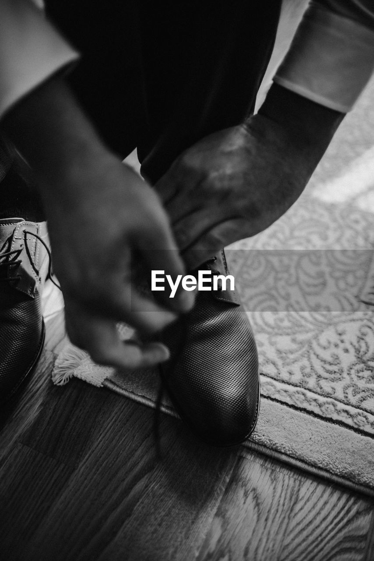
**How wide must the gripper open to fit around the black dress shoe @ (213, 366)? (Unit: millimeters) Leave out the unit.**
88

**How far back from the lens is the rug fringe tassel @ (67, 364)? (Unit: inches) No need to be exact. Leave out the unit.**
16

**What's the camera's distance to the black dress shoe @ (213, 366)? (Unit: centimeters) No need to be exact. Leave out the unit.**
37

